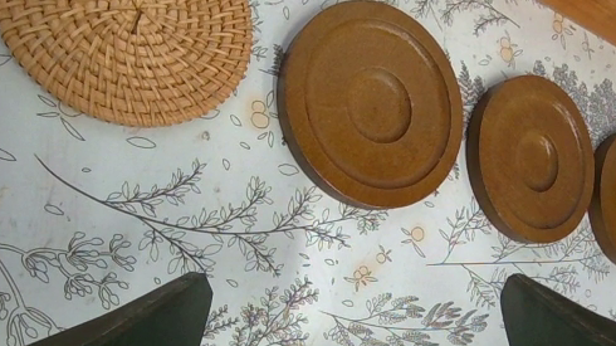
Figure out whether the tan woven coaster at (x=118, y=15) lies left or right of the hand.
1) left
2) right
1
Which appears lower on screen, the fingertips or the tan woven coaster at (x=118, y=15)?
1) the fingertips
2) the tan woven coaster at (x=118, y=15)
1
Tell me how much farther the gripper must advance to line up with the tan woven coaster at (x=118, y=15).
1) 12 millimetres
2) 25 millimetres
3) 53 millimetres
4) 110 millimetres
4
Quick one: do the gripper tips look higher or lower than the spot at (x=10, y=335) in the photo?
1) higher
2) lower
1
